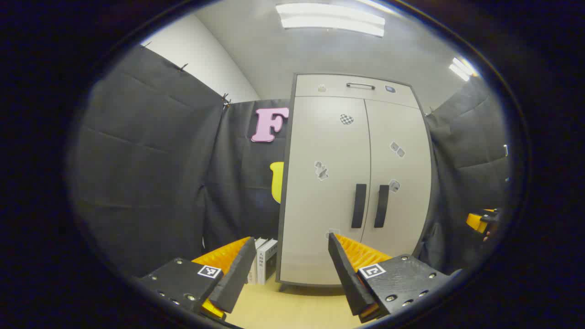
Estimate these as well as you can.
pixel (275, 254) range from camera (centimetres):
60.7
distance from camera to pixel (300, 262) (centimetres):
41.1
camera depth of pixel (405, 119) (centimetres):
40.3
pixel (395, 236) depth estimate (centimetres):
35.4
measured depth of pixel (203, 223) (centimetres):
88.0
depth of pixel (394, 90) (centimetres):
42.5
